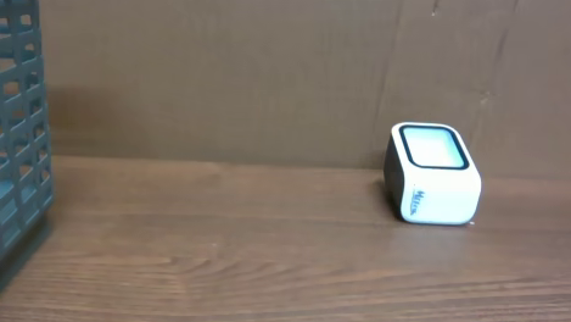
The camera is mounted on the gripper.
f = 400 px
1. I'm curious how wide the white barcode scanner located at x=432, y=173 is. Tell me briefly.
Best guess: 0.114 metres.
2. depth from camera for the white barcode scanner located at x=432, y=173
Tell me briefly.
Around 0.453 metres.
